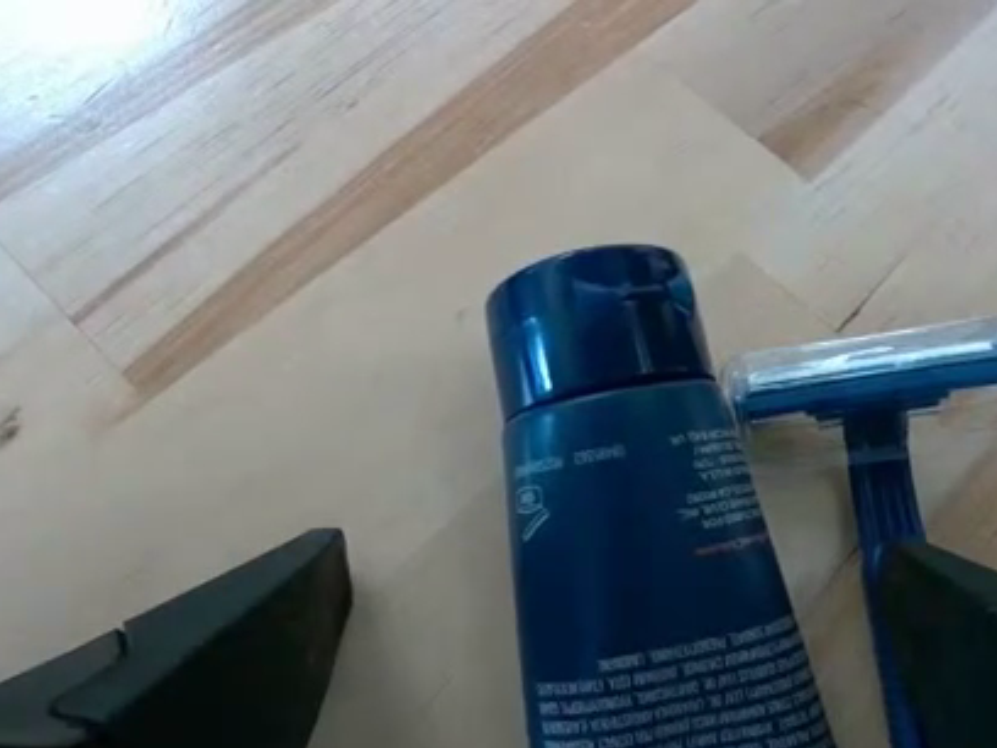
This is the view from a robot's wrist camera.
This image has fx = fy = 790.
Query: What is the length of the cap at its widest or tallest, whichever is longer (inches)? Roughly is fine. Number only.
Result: 1
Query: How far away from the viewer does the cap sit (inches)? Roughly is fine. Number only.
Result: 4
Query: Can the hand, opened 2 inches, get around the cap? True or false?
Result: True.
